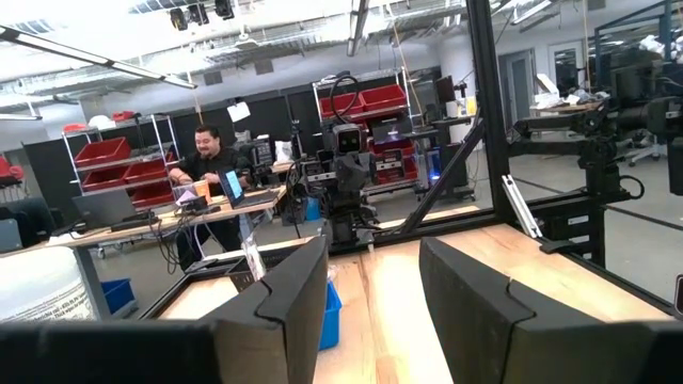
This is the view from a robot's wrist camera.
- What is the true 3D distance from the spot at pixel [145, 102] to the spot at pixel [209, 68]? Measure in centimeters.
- 97.7 cm
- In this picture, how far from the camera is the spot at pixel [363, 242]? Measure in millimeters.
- 767 mm
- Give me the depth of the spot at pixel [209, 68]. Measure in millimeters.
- 4416 mm
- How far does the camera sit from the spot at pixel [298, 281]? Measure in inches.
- 3.0 in
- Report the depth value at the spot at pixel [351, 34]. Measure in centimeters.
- 441.0 cm
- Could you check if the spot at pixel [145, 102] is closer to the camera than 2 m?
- no
